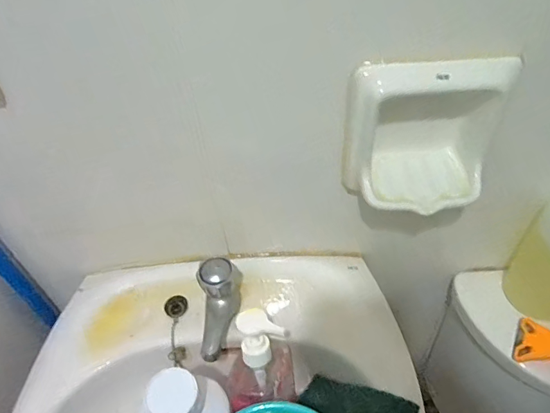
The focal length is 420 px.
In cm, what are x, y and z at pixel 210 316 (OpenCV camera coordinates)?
(-7.8, 13.4, 51.9)

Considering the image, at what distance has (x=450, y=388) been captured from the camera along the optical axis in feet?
2.781

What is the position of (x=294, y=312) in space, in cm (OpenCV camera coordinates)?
(2.6, 13.5, 54.2)

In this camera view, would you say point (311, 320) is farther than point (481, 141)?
Yes

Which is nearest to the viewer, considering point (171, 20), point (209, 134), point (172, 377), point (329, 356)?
point (172, 377)

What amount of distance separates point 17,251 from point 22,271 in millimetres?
36

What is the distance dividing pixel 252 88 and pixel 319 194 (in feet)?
0.656

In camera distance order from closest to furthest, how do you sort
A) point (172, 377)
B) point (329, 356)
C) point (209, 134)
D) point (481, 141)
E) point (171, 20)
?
1. point (172, 377)
2. point (481, 141)
3. point (329, 356)
4. point (171, 20)
5. point (209, 134)

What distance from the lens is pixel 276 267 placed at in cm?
58.6

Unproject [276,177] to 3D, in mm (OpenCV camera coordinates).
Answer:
(3, -47, 694)

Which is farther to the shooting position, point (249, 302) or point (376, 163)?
point (249, 302)

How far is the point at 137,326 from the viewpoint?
56.3 cm

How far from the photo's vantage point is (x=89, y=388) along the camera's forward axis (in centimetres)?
51.9

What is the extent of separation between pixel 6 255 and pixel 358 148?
45.6cm

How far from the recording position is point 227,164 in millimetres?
671

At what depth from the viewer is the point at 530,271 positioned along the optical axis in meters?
0.604

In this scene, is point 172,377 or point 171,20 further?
point 171,20

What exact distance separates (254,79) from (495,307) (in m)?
0.491

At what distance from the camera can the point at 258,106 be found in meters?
0.671

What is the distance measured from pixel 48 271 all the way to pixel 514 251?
2.149 feet

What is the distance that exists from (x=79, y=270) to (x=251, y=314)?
0.960 ft

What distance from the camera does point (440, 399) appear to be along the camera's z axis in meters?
0.863

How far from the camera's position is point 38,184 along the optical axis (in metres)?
0.526
